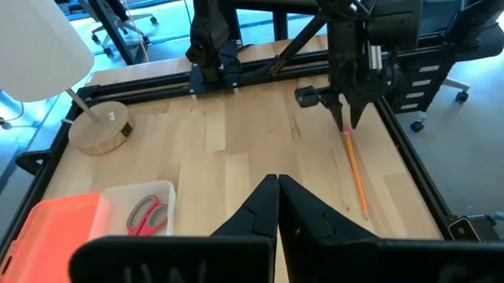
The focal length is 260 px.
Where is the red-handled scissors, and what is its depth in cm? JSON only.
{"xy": [144, 225], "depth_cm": 44.1}
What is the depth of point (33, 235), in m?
0.455
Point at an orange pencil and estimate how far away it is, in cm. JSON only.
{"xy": [352, 158], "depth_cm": 47.8}
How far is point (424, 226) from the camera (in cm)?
39.3
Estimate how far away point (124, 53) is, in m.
1.935
